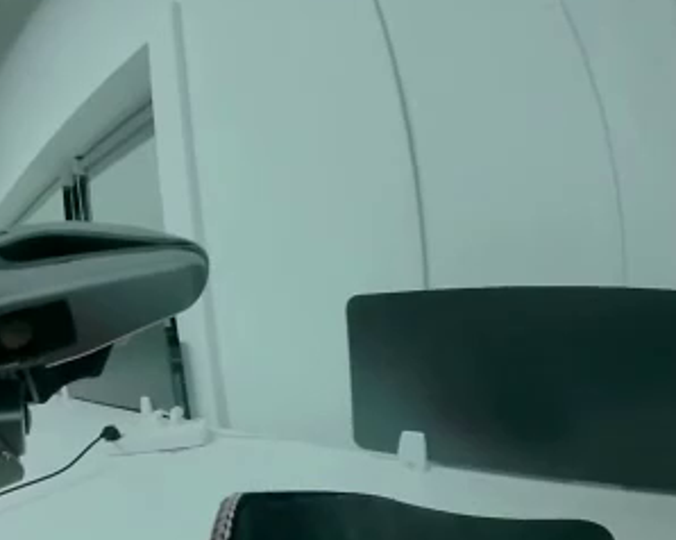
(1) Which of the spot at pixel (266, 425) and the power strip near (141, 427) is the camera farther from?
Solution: the spot at pixel (266, 425)
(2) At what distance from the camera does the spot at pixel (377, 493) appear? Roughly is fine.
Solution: 39 centimeters
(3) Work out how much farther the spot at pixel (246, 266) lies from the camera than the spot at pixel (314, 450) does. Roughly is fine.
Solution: 19 centimeters
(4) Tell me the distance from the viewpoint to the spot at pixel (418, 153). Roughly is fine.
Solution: 59 centimeters
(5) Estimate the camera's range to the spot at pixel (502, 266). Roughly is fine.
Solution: 54 centimeters
